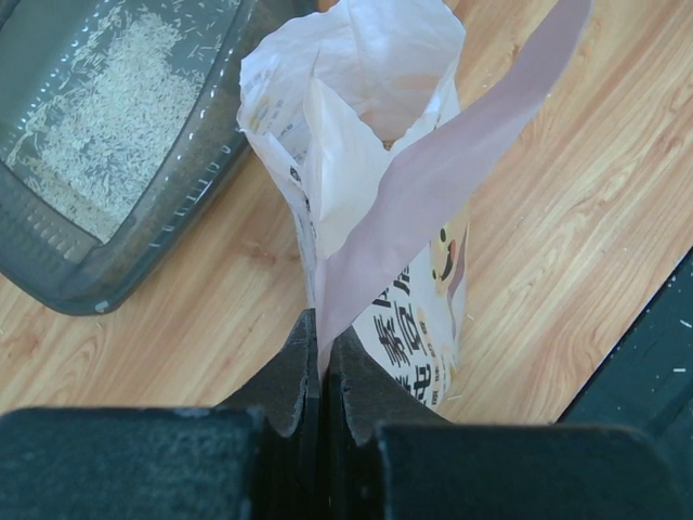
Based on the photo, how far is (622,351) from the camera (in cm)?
37.9

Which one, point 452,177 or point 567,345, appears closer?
point 452,177

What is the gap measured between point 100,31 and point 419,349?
46.0cm

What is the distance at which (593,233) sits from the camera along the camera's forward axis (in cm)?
39.0

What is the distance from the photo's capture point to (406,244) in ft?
0.440

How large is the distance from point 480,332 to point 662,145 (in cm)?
21.1

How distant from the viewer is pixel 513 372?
0.391 meters

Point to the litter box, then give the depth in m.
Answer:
(2,217), 0.386 m

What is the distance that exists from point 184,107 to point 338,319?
38.2cm

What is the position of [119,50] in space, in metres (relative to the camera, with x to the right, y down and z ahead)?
(-0.227, -0.210, 0.458)

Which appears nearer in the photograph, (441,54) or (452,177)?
(452,177)

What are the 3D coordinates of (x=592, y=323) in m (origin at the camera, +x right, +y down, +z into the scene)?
(0.200, 0.052, 0.385)

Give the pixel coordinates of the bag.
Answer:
(370, 130)

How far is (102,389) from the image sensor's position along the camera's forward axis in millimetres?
441

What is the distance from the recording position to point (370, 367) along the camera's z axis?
102 mm

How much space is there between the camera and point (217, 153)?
0.354 metres

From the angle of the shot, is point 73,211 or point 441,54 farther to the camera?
point 73,211

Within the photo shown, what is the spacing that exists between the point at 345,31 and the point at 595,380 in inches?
13.06

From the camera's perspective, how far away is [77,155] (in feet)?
1.497
